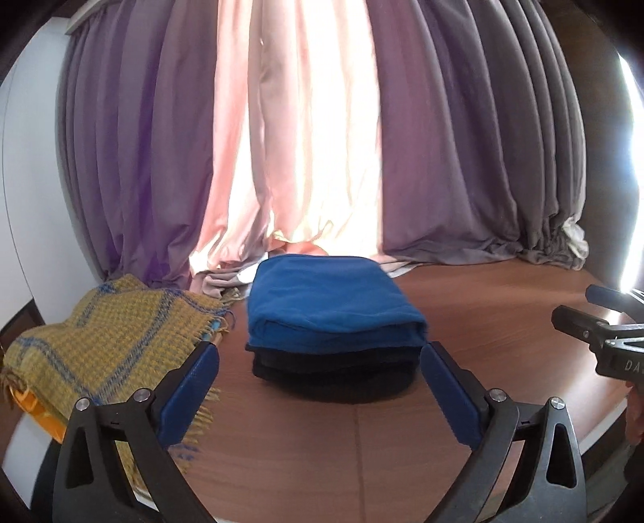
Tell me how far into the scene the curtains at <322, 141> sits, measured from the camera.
49.1cm
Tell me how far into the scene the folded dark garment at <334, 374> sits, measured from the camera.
33.6cm
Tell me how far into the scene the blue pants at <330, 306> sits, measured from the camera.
32.3cm
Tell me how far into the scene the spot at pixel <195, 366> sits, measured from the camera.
8.7cm
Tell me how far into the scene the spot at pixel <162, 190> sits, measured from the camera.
49.4cm
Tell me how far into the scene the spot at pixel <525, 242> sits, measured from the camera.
61.3cm
